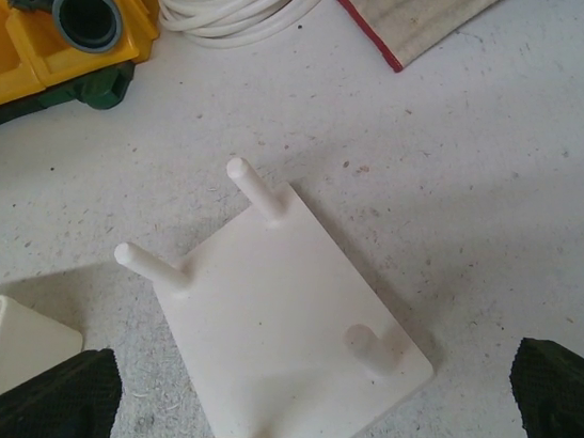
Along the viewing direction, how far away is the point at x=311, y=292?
Around 24.9 centimetres.
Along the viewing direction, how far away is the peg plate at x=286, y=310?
Around 24.9 centimetres.
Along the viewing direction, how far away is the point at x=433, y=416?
Around 20.8 centimetres.
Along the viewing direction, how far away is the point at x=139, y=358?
Around 28.7 centimetres.
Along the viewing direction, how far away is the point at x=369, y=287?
Around 23.7 centimetres.
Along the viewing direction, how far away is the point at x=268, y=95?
Around 36.3 centimetres.
